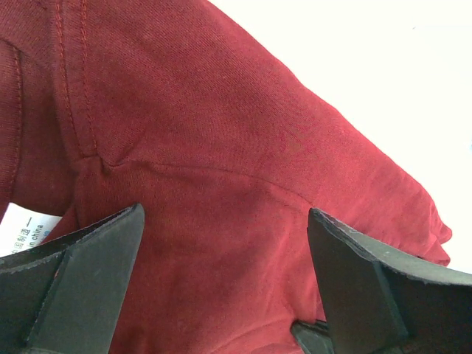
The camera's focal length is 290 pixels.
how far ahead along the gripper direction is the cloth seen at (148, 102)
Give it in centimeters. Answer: approx. 3.1 centimeters
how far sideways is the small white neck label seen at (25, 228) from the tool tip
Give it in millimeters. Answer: 86 millimeters left
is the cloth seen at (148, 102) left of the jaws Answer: yes
